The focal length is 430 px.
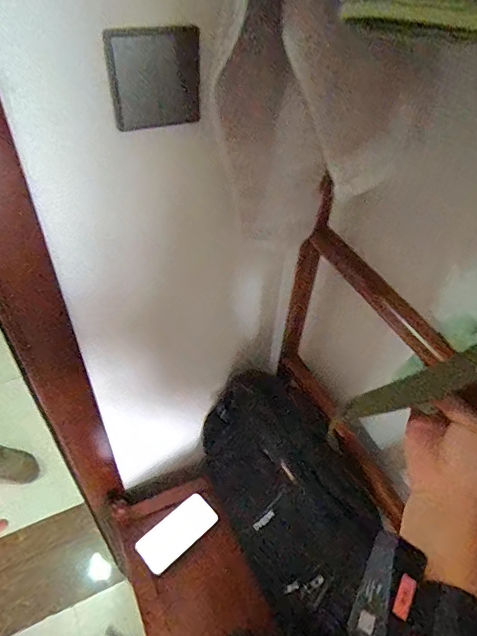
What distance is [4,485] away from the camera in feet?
4.223

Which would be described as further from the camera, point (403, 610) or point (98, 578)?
point (98, 578)

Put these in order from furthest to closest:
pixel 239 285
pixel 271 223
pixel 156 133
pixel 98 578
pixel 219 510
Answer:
pixel 98 578, pixel 219 510, pixel 239 285, pixel 156 133, pixel 271 223

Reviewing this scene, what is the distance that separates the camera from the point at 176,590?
2.507 feet

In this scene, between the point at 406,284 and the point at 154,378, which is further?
the point at 154,378

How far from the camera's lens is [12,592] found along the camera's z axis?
1.152 meters

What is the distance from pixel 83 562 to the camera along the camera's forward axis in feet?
3.945

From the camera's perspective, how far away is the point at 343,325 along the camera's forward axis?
0.662 metres

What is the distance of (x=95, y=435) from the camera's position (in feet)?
2.616

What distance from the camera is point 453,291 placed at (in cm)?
40.8

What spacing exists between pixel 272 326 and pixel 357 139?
1.515 feet

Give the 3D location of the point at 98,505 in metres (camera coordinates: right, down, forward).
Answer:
(-0.265, 0.353, 0.820)

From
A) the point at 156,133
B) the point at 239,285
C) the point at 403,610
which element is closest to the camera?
the point at 403,610

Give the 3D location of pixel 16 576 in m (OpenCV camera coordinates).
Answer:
(-0.601, 0.697, 1.174)

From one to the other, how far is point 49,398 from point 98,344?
0.134 m

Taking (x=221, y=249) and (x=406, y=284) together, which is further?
(x=221, y=249)

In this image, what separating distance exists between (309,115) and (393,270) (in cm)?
18.0

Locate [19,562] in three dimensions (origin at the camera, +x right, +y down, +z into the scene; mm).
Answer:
(-600, 670, 1191)

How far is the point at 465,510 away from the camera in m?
0.331

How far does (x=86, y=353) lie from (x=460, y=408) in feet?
1.694

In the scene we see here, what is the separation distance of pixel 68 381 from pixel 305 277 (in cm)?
41.1

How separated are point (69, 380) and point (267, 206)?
1.547ft

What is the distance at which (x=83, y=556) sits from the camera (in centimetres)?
121.2
